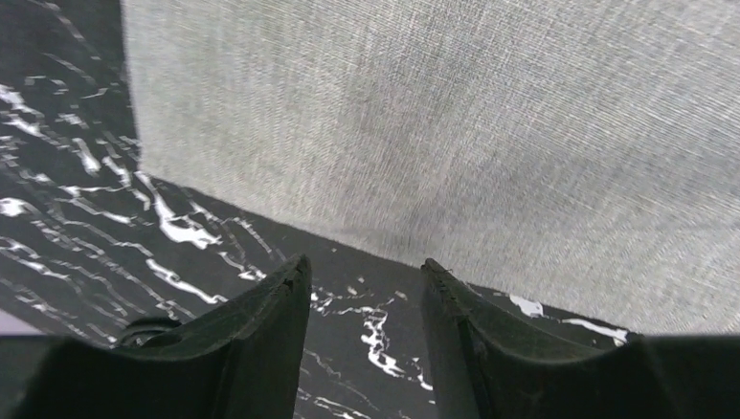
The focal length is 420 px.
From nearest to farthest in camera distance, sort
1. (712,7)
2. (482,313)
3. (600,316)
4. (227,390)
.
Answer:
(227,390) → (482,313) → (712,7) → (600,316)

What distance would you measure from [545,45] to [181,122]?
0.519 ft

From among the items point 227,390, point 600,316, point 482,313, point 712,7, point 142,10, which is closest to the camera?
point 227,390

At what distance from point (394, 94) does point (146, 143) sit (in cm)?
13.3

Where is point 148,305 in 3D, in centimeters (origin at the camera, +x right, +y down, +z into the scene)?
(-16.4, 7.1, 30.5)

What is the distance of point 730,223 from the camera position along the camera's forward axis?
0.496ft

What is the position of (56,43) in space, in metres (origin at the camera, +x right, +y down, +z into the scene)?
(-0.143, -0.076, 0.187)

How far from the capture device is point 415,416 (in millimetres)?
296

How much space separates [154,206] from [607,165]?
227mm

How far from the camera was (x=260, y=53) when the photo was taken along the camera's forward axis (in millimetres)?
163

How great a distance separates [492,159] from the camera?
0.534 feet

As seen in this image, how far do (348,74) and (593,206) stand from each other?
0.356ft

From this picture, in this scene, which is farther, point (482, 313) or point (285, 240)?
point (285, 240)

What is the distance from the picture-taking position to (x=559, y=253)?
7.09 inches

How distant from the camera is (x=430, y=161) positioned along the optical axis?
171 mm

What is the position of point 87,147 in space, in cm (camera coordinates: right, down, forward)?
(-15.3, -3.4, 22.3)

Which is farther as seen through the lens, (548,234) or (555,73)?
(548,234)

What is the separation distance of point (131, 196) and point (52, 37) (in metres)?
0.087

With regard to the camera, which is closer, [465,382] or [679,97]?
[465,382]

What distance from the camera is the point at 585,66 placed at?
0.134m

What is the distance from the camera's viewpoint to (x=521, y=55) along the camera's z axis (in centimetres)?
13.8

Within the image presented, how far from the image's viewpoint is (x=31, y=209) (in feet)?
0.897

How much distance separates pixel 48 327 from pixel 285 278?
15.58 inches
